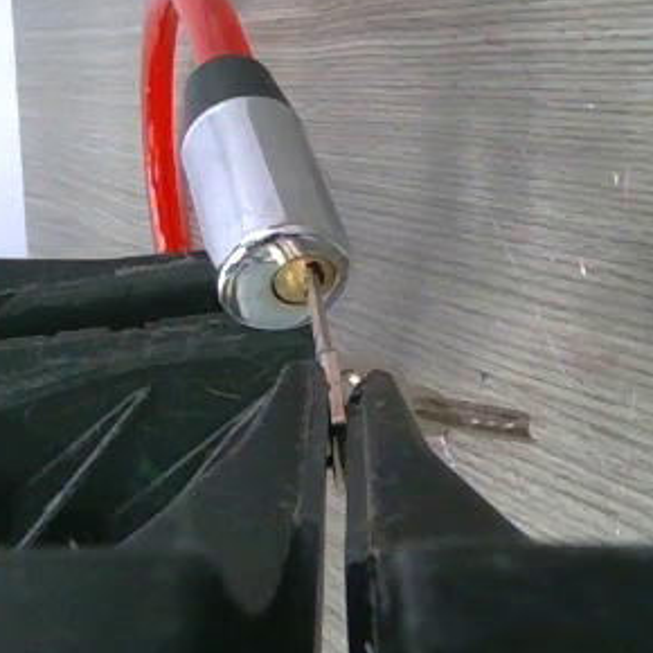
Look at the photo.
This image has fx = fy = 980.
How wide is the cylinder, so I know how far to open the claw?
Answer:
about 0.9 inches
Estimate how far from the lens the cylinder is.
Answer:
about 6.8 inches
